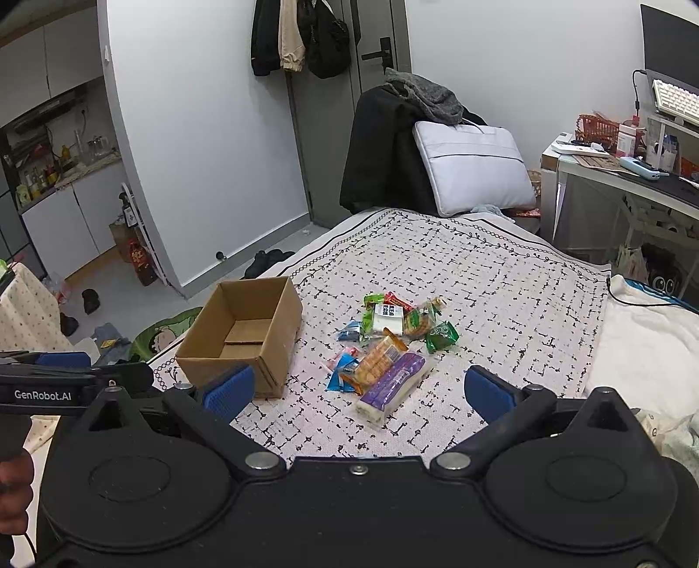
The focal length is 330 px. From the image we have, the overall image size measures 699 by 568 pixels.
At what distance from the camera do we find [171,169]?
4.083 ft

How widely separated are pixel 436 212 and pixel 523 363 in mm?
513

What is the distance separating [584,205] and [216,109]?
162.1 cm

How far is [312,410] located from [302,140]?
5.386 feet

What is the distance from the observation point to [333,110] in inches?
57.31

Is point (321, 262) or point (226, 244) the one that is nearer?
point (321, 262)

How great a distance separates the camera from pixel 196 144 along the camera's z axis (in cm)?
128.9

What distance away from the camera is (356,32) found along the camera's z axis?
3.660 feet

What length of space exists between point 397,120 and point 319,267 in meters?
0.446

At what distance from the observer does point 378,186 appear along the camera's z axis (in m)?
0.873

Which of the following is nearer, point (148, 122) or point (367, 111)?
point (367, 111)

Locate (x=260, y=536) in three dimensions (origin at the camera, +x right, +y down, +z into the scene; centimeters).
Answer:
(-1.5, 3.7, 3.7)

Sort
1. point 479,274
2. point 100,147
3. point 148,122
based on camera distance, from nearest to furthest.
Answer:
point 479,274, point 148,122, point 100,147

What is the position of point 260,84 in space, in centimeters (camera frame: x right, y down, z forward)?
(-50.9, -105.8, 140.4)

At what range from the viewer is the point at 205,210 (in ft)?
4.783

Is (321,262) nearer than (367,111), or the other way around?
(321,262)

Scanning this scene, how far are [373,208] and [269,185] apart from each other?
98.7 centimetres

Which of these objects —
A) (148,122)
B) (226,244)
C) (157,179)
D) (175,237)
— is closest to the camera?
(148,122)

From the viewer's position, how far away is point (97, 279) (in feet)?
5.937

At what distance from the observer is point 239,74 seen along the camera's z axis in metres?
1.295

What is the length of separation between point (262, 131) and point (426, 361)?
5.035ft

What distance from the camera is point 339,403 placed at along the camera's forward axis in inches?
17.53

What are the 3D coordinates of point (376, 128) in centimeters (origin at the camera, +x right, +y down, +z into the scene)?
(4.9, -43.2, 81.4)
